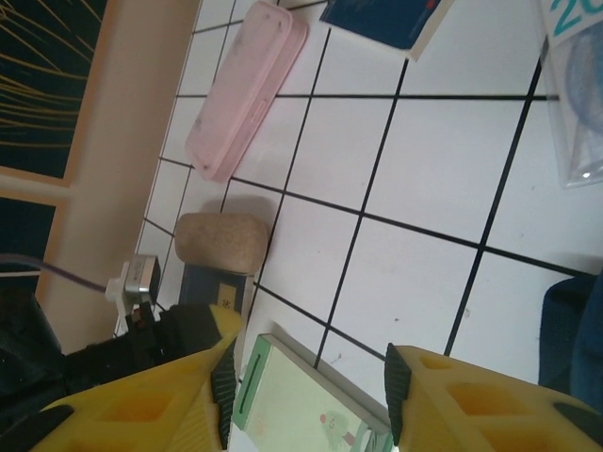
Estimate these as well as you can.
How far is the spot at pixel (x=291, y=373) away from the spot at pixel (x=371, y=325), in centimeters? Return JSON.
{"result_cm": 8.6}
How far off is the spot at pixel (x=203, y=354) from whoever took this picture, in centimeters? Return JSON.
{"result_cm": 8.5}
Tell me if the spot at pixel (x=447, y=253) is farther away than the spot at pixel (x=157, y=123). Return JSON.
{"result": false}
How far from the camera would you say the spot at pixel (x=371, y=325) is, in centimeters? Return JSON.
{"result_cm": 29.0}
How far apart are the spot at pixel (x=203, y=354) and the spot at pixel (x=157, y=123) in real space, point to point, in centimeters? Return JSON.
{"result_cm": 60.5}
